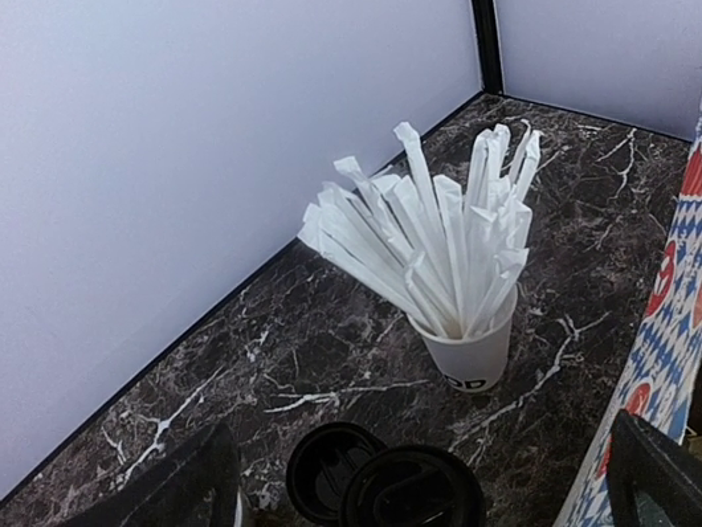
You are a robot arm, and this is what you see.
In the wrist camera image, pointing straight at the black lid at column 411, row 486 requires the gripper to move down.
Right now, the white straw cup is 27 cm from the gripper tips.
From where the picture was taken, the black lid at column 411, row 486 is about 23 cm away.
